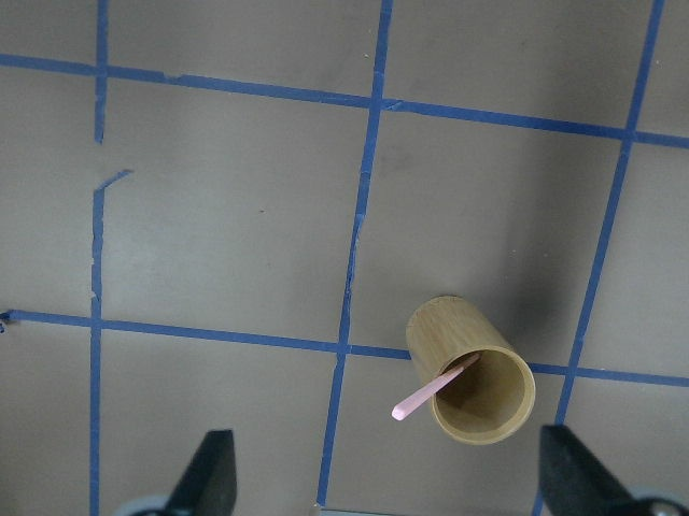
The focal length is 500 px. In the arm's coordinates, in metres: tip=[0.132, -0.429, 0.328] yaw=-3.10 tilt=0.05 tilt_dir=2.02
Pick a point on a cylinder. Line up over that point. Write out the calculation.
Cylinder: at (484, 405)
Going straight down, the gripper lands at: (353, 265)
Error right in the picture ≈ 0.107 m
Error up in the picture ≈ -0.111 m
Picture right, in the arm's axes = (cos(yaw), sin(yaw)) = (cos(-3.10), sin(-3.10)) = (-0.999, -0.042)
Picture up, in the arm's axes = (-sin(yaw), cos(yaw)) = (0.042, -0.999)
Move = error right * picture right + error up * picture up = 0.107 * (-0.999, -0.042) + (-0.111) * (0.042, -0.999) = (-0.112, 0.106) m
New position = tip + move = (0.132, -0.429) + (-0.112, 0.106) = (0.020, -0.323) m
Distance to move = sqrt((-0.112)^2 + 0.106^2) = 0.154 m
Lined up already (within 0.02 m)? 0.154 >= 0.02, so no
